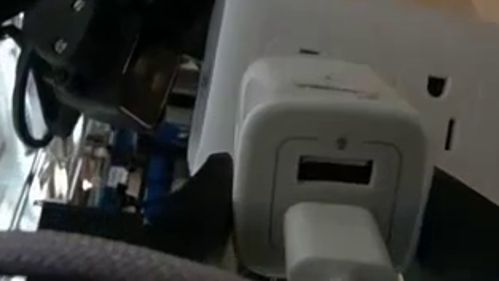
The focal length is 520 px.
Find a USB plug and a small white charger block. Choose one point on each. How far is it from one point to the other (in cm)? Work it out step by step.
USB plug: at (338, 256), depth: about 6.8 cm
Small white charger block: at (324, 168), depth: about 7.8 cm
Difference across the image: about 1.0 cm
Depth difference = 7.8 - 6.8 = 1.0 cm
Distance = sqrt(difference across the image^2 + depth difference^2) = sqrt(1.0^2 + 1.0^2) = 1.4 cm
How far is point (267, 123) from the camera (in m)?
0.076
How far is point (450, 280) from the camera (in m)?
0.073
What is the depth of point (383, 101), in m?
0.078
